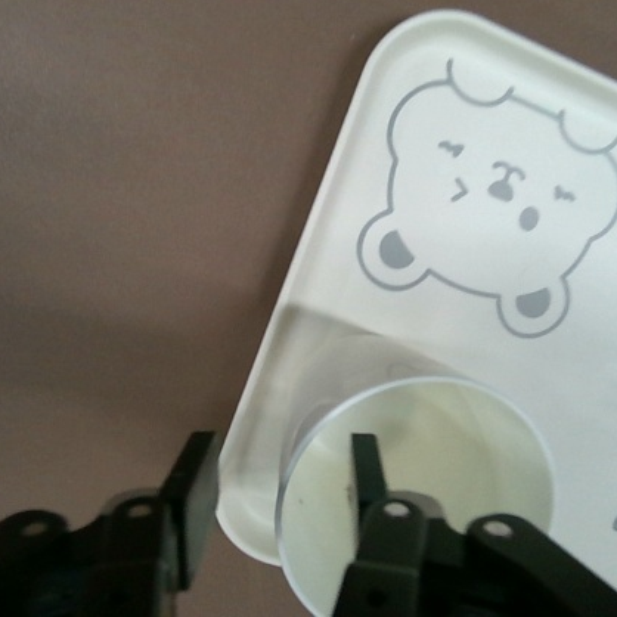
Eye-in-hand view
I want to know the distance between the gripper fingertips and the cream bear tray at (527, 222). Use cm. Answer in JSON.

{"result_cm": 13.9}

